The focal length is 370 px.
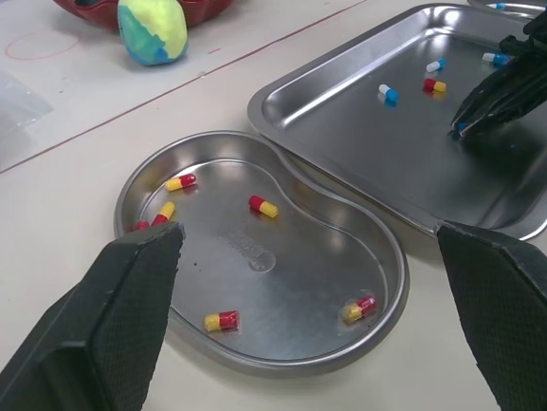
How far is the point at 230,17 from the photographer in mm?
455

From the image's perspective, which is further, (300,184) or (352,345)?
(300,184)

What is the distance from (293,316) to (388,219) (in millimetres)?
80

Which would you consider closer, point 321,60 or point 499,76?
point 499,76

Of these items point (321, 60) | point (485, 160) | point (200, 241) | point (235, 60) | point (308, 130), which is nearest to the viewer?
point (200, 241)

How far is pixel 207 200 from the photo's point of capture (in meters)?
0.245

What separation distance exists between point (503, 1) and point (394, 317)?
470mm

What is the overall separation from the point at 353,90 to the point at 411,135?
7.7cm

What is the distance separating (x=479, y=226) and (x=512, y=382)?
0.164 m

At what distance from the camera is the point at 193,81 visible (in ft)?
1.146

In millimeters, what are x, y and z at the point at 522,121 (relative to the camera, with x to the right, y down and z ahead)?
(194, -66, 283)

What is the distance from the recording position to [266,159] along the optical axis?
0.828 ft

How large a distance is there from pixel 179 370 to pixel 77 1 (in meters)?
0.393

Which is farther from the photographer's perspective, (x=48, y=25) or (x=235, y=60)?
(x=48, y=25)

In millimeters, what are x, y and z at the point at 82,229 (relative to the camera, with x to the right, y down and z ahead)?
(-117, 15, 228)

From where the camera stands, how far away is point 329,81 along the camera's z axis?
1.075 feet

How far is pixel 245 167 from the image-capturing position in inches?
10.21

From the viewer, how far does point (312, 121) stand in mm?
298

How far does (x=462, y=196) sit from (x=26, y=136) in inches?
13.12

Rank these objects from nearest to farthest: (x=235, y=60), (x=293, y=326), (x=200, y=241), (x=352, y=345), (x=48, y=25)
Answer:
(x=352, y=345) → (x=293, y=326) → (x=200, y=241) → (x=235, y=60) → (x=48, y=25)

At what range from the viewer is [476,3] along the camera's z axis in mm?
424

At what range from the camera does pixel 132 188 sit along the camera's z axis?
23.0cm

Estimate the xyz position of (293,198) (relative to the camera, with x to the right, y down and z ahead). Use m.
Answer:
(0.013, -0.004, 0.236)
